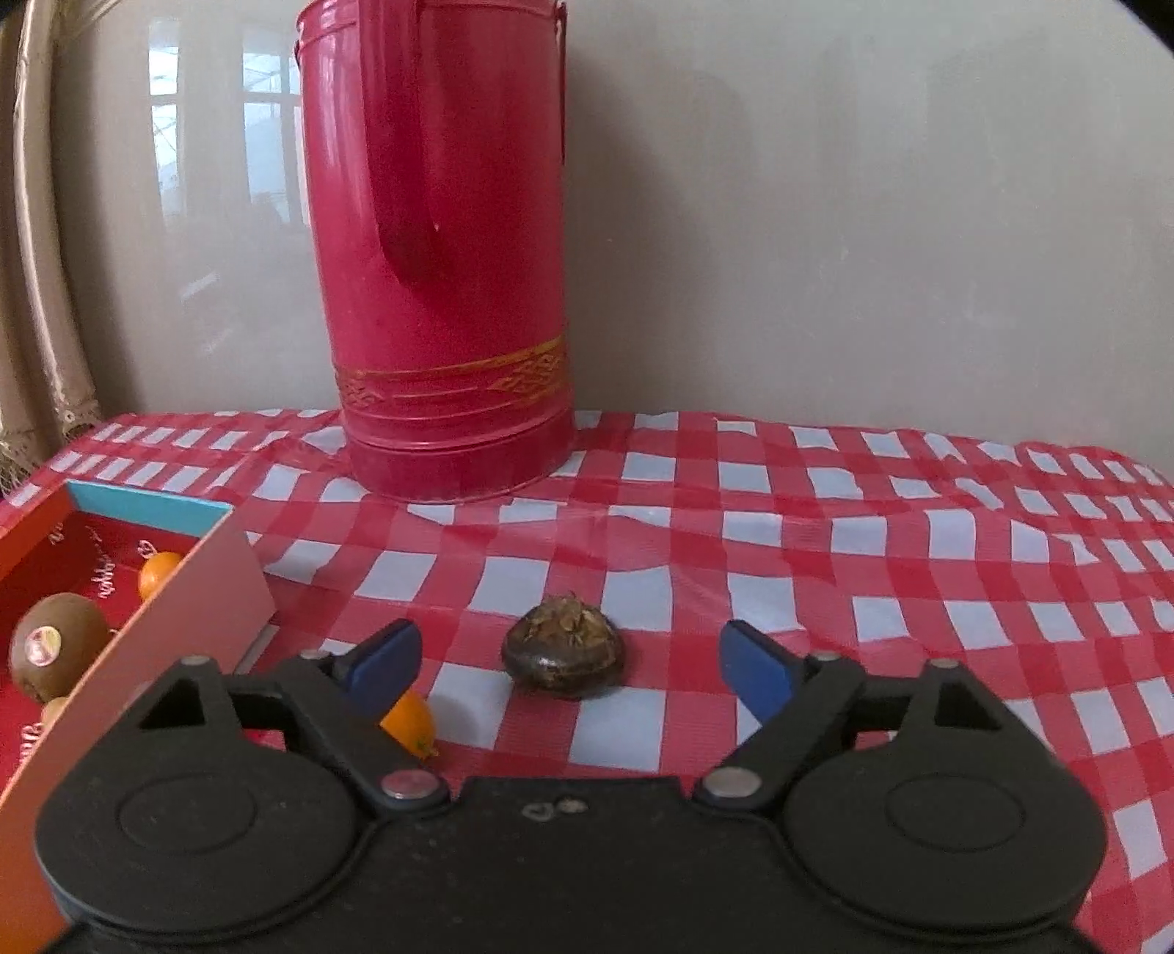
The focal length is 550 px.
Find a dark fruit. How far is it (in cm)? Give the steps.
Pixel: (564, 647)
Endpoints: (525, 686), (607, 618)
Apparent size = sqrt((607 - 525)**2 + (686 - 618)**2) = 107 px
Actual size ~ 3.8 cm
Distance from the camera = focal length * actual size / apparent size = 550 * 3.8 / 107 = 19.5 cm
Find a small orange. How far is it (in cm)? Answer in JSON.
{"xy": [409, 723], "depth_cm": 15.2}
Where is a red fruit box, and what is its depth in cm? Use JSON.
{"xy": [210, 621], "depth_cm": 17.6}
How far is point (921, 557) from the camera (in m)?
0.236
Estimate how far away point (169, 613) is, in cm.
15.3
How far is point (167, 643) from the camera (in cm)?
15.1
